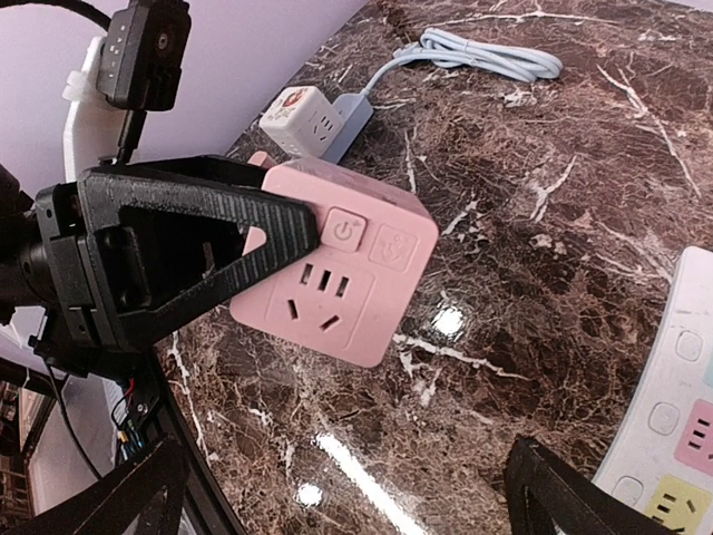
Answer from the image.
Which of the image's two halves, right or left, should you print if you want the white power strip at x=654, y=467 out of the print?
left

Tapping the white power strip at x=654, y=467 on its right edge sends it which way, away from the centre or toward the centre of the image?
toward the centre

